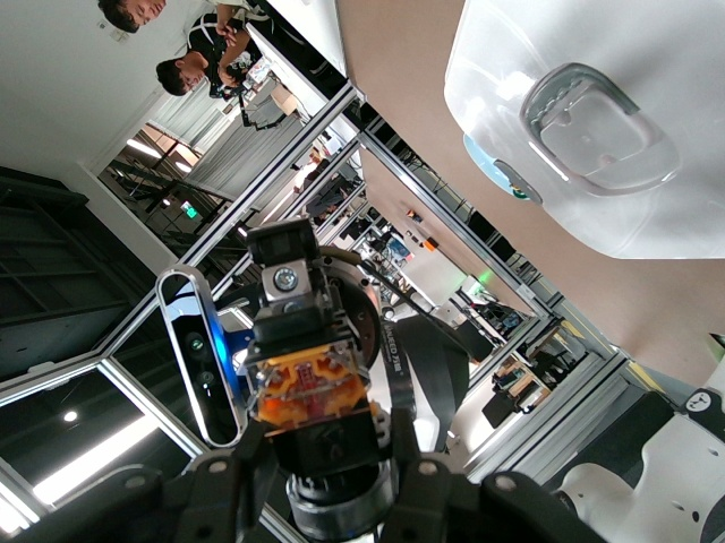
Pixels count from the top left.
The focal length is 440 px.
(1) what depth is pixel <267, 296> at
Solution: 15 cm.
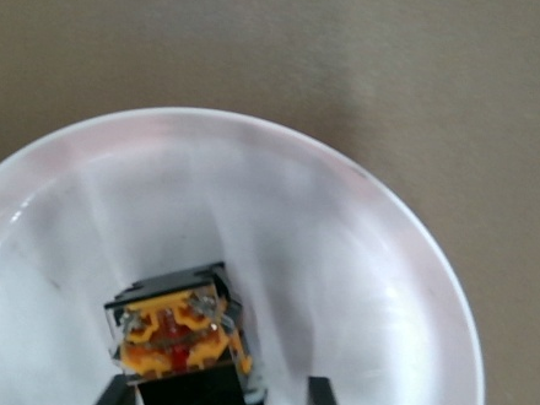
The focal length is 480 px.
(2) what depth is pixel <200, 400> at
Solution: 13 cm.
